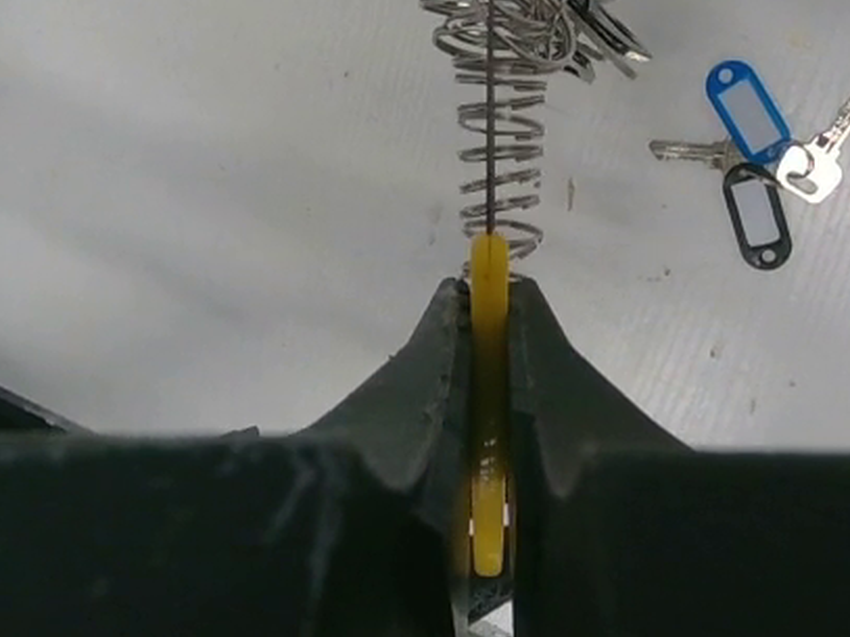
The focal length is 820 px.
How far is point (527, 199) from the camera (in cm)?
38.5
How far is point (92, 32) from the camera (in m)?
0.444
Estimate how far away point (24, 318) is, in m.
0.487
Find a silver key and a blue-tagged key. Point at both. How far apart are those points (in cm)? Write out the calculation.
Silver key: pixel (811, 163), depth ≈ 34.9 cm
Blue-tagged key: pixel (754, 122), depth ≈ 35.2 cm
Gap in the image plane ≈ 3.0 cm
Depth gap = 35.2 − 34.9 = 0.3 cm
Total distance = √(gap in the image plane² + depth gap²) = √(3.0² + 0.3²) = 3.0 cm
